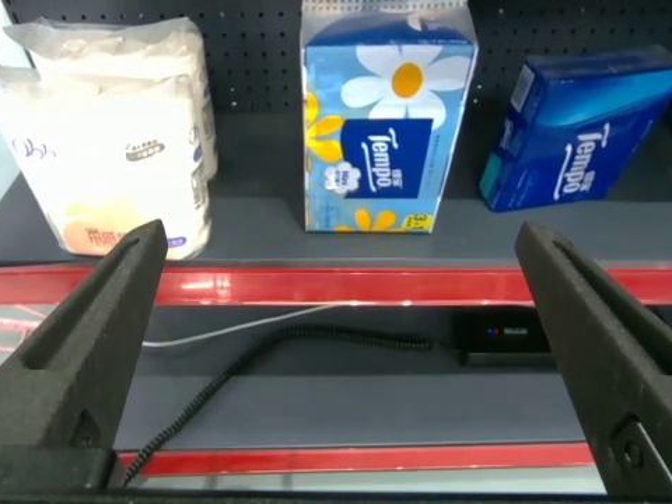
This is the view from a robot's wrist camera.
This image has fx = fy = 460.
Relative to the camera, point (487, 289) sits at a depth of 47.5 centimetres.
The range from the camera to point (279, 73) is 60.0 centimetres.
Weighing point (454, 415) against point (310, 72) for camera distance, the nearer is point (310, 72).
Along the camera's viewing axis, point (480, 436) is 74.8 centimetres out.
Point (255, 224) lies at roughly 49.3 centimetres from the camera.
